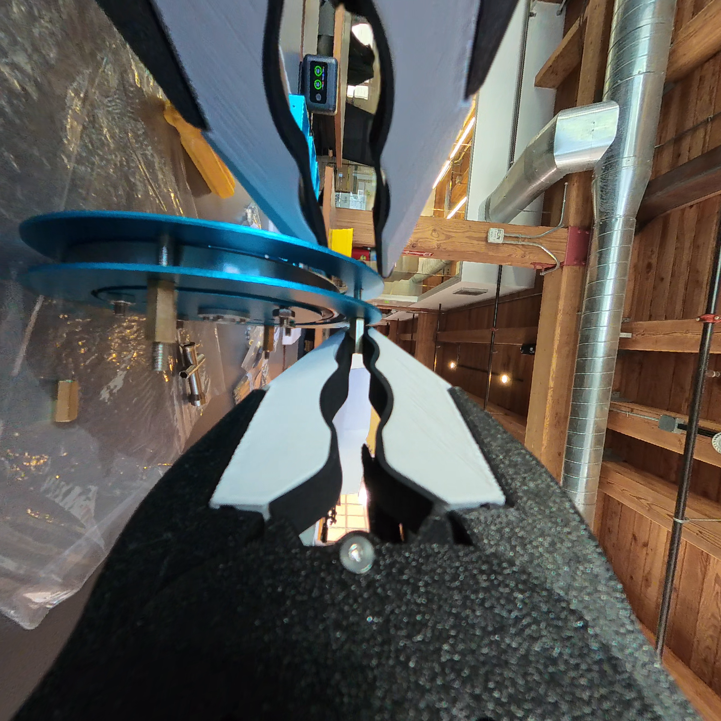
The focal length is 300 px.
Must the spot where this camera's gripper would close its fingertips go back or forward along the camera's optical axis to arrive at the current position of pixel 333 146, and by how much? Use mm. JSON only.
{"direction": "forward", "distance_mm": 1618}

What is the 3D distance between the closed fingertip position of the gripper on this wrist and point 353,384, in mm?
779

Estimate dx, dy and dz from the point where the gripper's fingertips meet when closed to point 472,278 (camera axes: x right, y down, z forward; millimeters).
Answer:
(1561, -1127, 4059)

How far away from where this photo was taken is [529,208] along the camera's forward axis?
11.820 ft

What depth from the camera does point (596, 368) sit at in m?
2.388

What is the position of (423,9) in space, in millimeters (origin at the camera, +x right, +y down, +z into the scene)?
(13, -73, 62)

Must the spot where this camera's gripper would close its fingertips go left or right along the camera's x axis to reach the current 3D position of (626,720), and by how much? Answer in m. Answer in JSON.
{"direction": "right", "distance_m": 0.033}

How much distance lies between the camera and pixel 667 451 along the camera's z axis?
93.82 inches

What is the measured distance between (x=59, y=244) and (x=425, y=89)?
0.100 metres

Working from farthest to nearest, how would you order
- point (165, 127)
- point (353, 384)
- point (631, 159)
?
point (631, 159) → point (353, 384) → point (165, 127)

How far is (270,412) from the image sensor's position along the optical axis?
0.086 m

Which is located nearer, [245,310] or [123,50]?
[245,310]

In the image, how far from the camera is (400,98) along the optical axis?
75 mm

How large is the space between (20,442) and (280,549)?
4.37 inches

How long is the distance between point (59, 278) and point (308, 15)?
0.759m

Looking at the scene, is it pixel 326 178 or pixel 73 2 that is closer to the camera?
pixel 73 2

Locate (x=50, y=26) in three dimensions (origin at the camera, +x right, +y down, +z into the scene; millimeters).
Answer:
(-104, -112, 101)

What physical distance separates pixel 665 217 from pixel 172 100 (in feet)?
12.408

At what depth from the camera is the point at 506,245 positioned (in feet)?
8.809

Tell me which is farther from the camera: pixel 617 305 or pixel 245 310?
pixel 617 305

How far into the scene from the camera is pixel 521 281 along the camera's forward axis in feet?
14.020

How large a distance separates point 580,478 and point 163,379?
10.107 feet

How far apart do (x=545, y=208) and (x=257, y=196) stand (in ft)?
14.590

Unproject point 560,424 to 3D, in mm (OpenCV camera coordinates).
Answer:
(1873, 595, 2828)

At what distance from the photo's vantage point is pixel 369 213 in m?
2.609

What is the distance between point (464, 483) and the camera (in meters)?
0.067

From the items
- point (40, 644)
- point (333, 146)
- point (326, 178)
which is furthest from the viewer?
point (333, 146)
